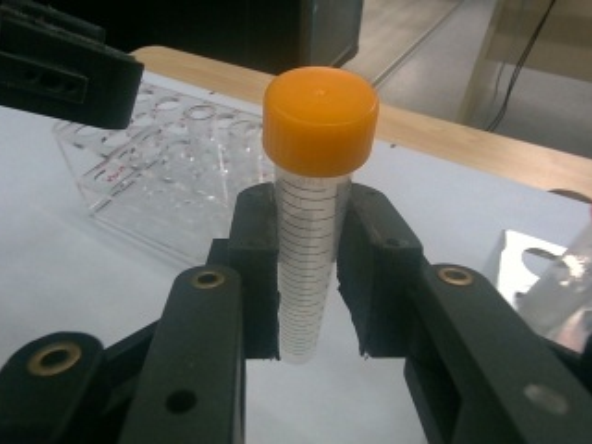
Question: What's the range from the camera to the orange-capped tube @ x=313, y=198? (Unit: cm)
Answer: 7.5 cm.

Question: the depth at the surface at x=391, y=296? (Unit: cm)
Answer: 7.9 cm.

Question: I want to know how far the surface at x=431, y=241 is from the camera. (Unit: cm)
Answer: 28.1 cm.

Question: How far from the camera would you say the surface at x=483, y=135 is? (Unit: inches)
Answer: 16.3 in.

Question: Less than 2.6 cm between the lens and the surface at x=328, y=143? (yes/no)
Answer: No.

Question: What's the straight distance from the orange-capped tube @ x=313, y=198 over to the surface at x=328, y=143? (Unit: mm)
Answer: 14 mm.

